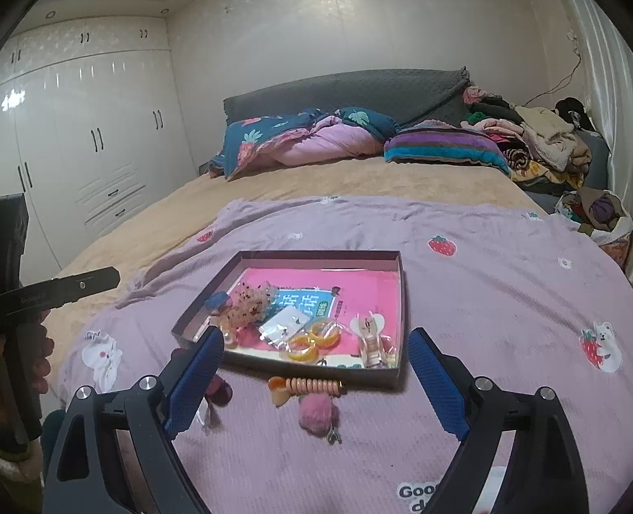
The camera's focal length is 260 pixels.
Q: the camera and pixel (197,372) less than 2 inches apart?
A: Nope
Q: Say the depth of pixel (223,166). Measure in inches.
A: Around 59.6 inches
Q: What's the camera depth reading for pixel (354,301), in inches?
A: Around 14.6 inches
